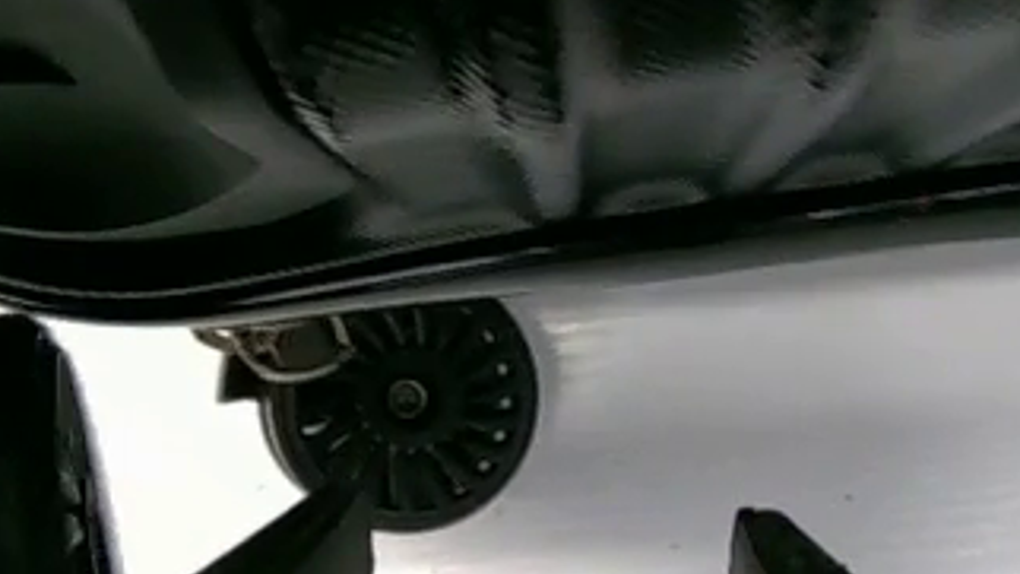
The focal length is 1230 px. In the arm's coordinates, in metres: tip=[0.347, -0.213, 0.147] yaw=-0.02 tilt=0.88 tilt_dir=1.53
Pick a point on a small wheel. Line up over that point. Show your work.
Small wheel: pixel (410, 404)
Going straight down, the gripper lands at: (562, 458)
Offset right in the image ≈ -0.031 m
Offset up in the image ≈ 0.012 m
Image right, in the arm's axes = (cos(yaw), sin(yaw)) = (cos(-0.02), sin(-0.02)) = (1.000, -0.020)
Image up, in the arm's axes = (-sin(yaw), cos(yaw)) = (0.020, 1.000)
Move = offset right × image right + offset up × image up = -0.031 × (1.000, -0.020) + 0.012 × (0.020, 1.000) = (-0.031, 0.013) m
Target = tip + move = (0.347, -0.213) + (-0.031, 0.013) = (0.316, -0.200) m
Length of the move = √((-0.031)² + 0.013²) = 0.034 m
Lined up to begin with (within 0.02 m)? 0.034 ≥ 0.02, so no
